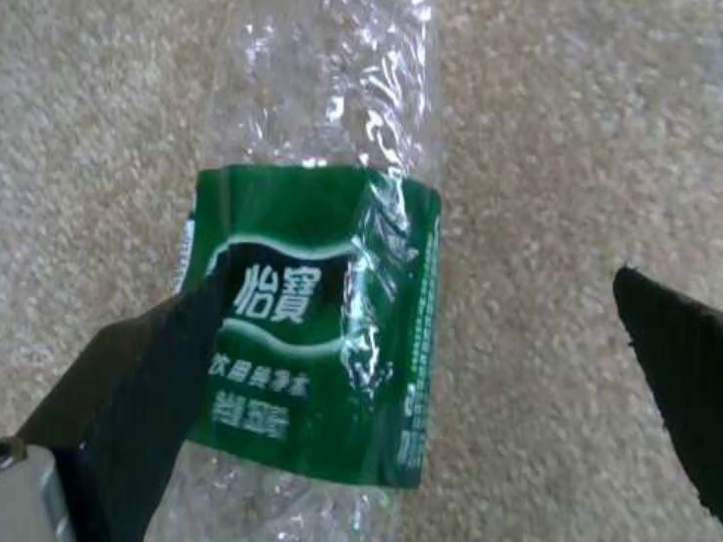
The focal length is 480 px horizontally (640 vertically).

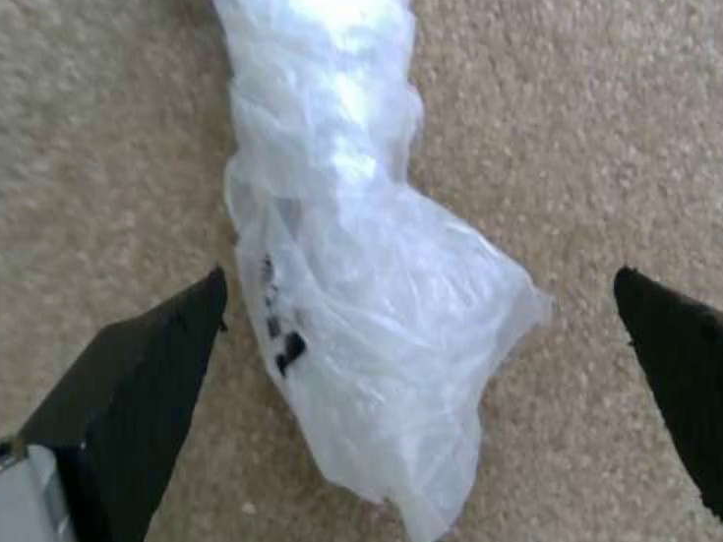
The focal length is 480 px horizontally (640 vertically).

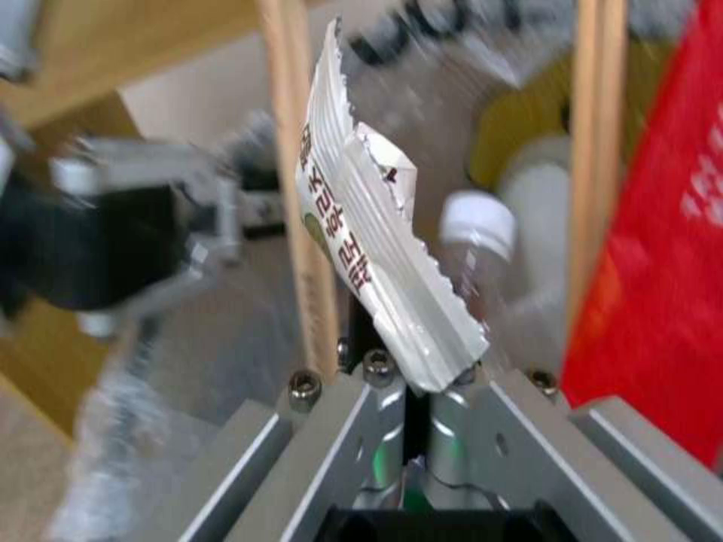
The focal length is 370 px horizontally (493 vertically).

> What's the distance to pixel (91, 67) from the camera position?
26.6 centimeters
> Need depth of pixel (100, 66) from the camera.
26.5 centimeters
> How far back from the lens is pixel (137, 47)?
25.8 centimeters
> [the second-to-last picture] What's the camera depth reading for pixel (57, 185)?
15.3 centimeters
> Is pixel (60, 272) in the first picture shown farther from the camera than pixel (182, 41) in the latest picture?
no
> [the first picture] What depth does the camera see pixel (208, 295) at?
11.7 centimeters
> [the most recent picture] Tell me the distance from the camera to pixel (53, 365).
48.5 centimeters
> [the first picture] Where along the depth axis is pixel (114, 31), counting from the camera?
19.4 centimeters
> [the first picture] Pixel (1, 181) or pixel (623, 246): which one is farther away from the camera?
pixel (1, 181)
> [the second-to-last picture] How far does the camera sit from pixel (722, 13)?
20.9 centimeters
